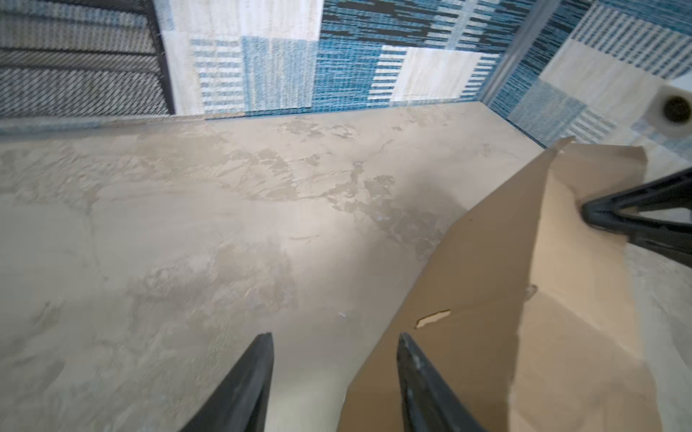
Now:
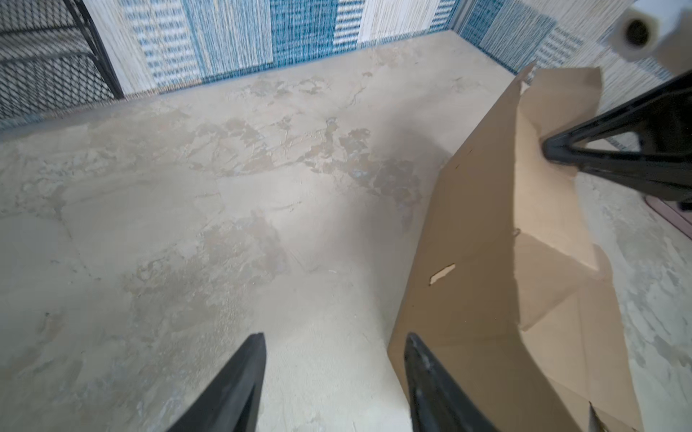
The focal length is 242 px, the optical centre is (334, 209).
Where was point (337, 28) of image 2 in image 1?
[373, 86]
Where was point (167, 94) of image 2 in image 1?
[212, 120]
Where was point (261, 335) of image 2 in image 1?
on the gripper
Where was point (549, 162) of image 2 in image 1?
[590, 226]
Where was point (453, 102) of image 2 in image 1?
[480, 164]
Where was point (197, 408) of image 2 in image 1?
on the gripper
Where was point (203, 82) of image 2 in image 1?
[246, 115]
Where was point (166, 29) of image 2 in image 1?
[224, 67]
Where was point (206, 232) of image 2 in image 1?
[220, 249]
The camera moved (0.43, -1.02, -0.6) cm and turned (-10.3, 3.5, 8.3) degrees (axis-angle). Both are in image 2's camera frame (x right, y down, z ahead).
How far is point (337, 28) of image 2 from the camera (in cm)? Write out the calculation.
Same point in image 1: (373, 86)
Lens distortion: small, but non-square pixels can throw off triangulation
Depth ≈ 47.7 cm
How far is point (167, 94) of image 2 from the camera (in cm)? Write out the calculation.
Same point in image 1: (212, 120)
Lens distortion: small
Without the rotation = (212, 120) rotated by (10.3, -3.5, -8.3) degrees = (165, 85)
Disparity in y = 85 - 94 = -9 px, too small to triangulate
Depth ≈ 34.7 cm
